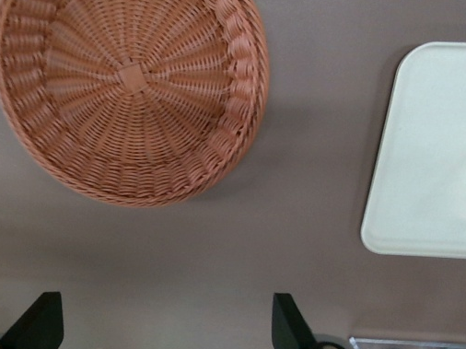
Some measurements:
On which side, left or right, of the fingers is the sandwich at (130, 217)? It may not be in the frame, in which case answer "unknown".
unknown
Can you see if the tray at (429, 150) is left of the fingertips? It may not be in the frame, in which case answer "unknown".
No
